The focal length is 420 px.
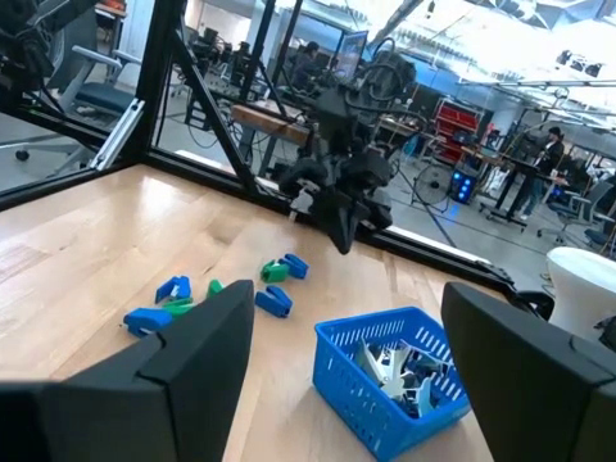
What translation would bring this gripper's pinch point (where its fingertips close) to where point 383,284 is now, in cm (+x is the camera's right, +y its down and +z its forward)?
(10.1, 6.2, 51.9)

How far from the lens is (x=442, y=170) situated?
4527 millimetres

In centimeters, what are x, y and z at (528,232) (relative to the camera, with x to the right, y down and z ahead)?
(236.7, 2.1, 443.0)

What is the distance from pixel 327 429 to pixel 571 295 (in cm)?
26.3

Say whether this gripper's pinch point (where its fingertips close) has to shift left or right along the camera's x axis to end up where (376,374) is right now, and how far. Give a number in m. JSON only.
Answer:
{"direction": "right", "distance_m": 0.045}

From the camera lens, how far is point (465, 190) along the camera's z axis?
4.510 metres

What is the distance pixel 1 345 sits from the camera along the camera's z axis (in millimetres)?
296

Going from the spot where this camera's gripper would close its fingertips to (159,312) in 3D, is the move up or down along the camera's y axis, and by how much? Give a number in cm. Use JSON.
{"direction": "down", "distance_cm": 5.1}

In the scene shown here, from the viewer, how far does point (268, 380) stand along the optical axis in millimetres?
355

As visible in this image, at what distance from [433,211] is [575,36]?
7.951 ft

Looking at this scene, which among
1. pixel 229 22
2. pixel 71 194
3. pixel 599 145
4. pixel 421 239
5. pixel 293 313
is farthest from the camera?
pixel 599 145

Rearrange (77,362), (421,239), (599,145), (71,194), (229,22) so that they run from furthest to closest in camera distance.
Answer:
(599,145), (229,22), (421,239), (71,194), (77,362)

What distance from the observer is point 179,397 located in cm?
6.2

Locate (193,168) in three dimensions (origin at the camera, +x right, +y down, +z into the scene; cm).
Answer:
(-21.3, -11.6, 77.9)

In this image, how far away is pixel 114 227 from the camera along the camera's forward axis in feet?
1.675

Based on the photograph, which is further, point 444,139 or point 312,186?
point 444,139

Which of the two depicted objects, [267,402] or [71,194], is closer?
[267,402]

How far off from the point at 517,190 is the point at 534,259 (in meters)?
1.212

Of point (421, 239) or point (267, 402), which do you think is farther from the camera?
point (421, 239)

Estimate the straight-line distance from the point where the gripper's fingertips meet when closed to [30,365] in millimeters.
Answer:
282

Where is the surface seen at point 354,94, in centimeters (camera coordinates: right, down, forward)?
(6.8, -19.9, 60.8)

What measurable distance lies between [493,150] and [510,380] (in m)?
4.924

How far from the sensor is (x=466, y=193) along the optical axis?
4.515 m

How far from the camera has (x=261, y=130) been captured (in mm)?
2002

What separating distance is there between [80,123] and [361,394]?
2.419 feet

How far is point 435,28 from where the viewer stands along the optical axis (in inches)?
170.39

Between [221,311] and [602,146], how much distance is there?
531.5 cm
